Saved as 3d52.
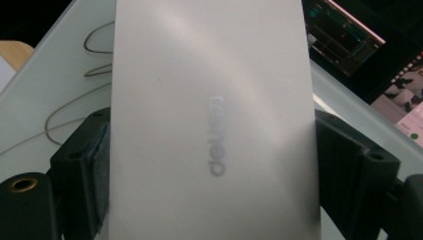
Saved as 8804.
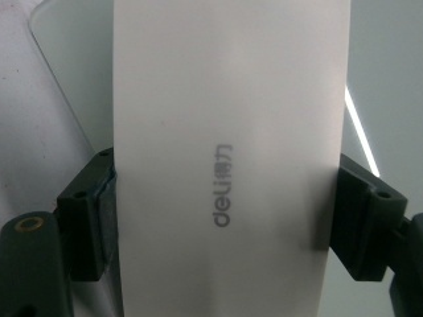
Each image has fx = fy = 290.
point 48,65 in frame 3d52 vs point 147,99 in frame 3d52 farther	point 48,65 in frame 3d52
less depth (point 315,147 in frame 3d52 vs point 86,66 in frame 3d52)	point 315,147 in frame 3d52
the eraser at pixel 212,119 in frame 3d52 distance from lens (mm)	85
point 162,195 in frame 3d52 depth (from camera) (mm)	82
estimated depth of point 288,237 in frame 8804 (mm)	86
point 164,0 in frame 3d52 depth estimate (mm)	88
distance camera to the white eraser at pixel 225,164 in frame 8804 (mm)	82
